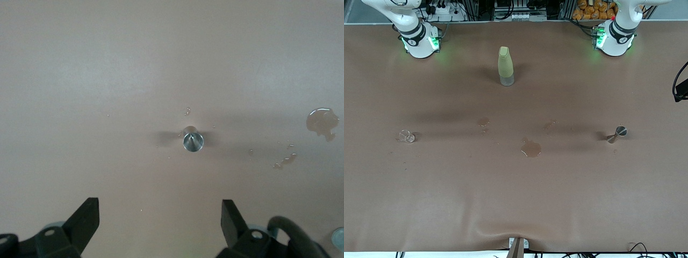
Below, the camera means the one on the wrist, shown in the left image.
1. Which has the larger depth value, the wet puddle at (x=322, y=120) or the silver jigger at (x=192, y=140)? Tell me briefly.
I'd go with the wet puddle.
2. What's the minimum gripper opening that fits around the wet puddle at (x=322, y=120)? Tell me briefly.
The wet puddle at (x=322, y=120): about 8.5 centimetres.
